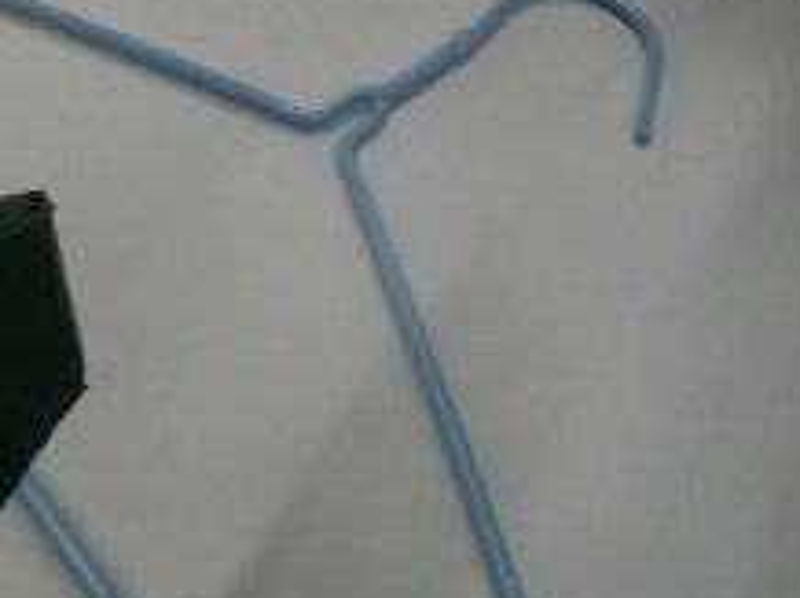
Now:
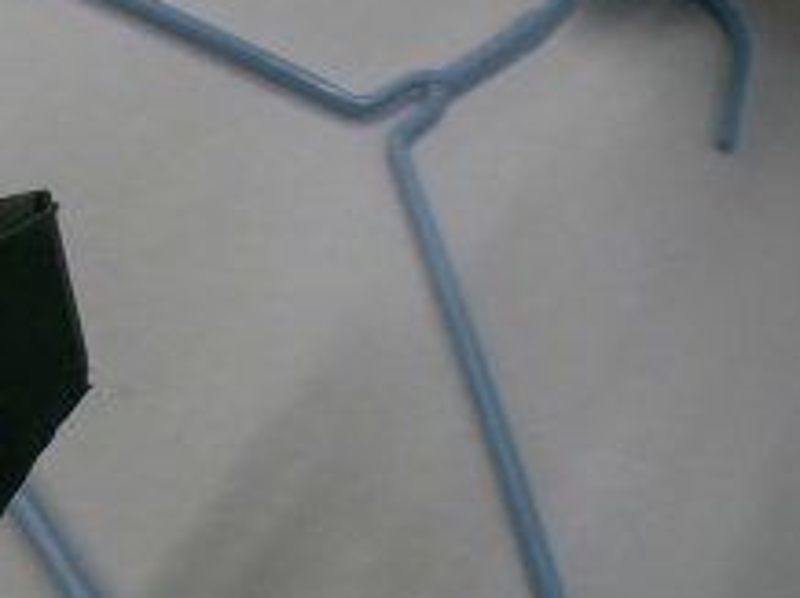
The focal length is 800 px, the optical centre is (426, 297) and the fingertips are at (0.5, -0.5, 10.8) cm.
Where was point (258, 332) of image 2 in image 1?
[227, 326]
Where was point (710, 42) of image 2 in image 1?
[628, 52]
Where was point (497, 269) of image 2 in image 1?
[443, 268]
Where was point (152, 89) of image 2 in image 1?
[123, 113]
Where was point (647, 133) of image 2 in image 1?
[572, 134]
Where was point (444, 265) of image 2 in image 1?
[390, 259]
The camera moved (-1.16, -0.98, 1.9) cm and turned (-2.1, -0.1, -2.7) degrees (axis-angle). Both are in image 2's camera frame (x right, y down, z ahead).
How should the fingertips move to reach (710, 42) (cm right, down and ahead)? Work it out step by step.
In image 1: (628, 52)
Lens distortion: small
Without the rotation = (628, 52) rotated by (2.1, 0.1, 2.7) degrees = (644, 29)
Shift in x = 644 - 710 = -66 px
Pixels from centre = 644 - 426 = 218 px
Depth = (focal length * move right - pixels from centre * move ahead) / shift = (800 * (-1.16) - 218 * 1.9) / (-66) = (-928 - 414.2) / (-66) = -1342.2 / (-66) = 20.3 cm
Right of the camera = (x - centre x) * depth / focal length = (710 - 426) * 20.3 / 800 = 7.2 cm
Down from the camera = (y - centre y) * depth / focal length = (42 - 297) * 20.3 / 800 = -6.5 cm
Offset = (right, down, depth) - fingertips = (7.2, -6.5, 20.3) - (0.5, -0.5, 10.8) = (6.7, -6.0, 9.5) cm
Between the fingers? no
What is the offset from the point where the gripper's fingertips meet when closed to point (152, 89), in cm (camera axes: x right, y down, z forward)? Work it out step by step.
In image 1: (123, 113)
Lens distortion: small
Without the rotation = (123, 113) rotated by (2.1, 0.1, 2.7) degrees = (131, 68)
Shift in x = 131 - 152 = -21 px
Pixels from centre = 131 - 426 = -295 px
Depth = (focal length * move right - pixels from centre * move ahead) / shift = (800 * (-1.16) - (-295) * 1.9) / (-21) = (-928 - (-560.5)) / (-21) = -367.5 / (-21) = 17.5 cm
Right of the camera = (x - centre x) * depth / focal length = (152 - 426) * 17.5 / 800 = -6.0 cm
Down from the camera = (y - centre y) * depth / focal length = (89 - 297) * 17.5 / 800 = -4.5 cm
Offset = (right, down, depth) - fingertips = (-6.0, -4.5, 17.5) - (0.5, -0.5, 10.8) = (-6.5, -4.0, 6.7) cm
Between the fingers? no
